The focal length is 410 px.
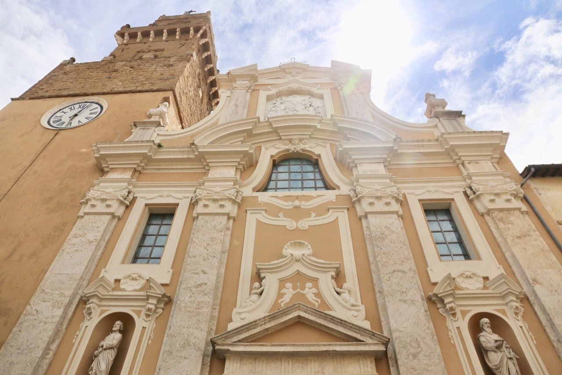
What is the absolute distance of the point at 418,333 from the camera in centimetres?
643

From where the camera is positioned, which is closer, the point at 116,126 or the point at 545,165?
the point at 545,165

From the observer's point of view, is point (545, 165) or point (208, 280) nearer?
point (208, 280)

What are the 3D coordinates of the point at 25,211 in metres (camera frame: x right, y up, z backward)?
(-6.07, -0.57, -9.80)

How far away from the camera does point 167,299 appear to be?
24.1ft

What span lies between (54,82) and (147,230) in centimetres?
1114

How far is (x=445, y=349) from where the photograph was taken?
6402mm

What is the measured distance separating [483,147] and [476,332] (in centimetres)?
487

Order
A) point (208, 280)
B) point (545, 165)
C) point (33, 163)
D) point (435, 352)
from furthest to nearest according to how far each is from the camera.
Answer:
point (33, 163), point (545, 165), point (208, 280), point (435, 352)

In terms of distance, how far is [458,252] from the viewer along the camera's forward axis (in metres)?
8.21

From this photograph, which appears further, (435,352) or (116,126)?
(116,126)

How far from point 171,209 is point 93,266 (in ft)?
6.95

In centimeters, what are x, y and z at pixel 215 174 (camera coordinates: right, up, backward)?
(-157, 30, -988)

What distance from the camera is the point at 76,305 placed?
7371 mm

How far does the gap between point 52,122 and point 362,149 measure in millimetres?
10254

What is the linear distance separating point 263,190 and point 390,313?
14.3 feet

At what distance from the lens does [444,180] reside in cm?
947

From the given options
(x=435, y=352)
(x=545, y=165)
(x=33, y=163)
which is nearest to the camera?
(x=435, y=352)

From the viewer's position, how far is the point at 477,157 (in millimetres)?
9797

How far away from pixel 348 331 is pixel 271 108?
7971mm

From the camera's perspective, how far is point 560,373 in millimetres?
6004

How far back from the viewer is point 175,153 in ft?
34.6

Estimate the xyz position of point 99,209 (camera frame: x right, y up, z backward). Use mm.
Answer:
(-4003, -485, -9125)
